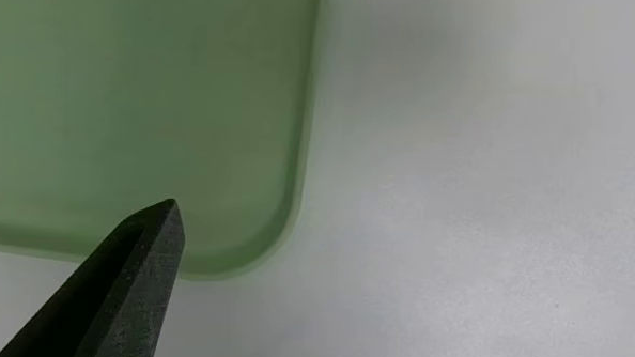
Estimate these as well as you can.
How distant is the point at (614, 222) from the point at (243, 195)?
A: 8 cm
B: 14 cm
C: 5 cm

B

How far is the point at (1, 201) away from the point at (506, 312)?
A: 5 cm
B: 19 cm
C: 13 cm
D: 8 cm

B

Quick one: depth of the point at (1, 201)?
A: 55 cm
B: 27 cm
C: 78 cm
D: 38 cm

B

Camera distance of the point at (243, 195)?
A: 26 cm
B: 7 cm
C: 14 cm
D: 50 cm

A

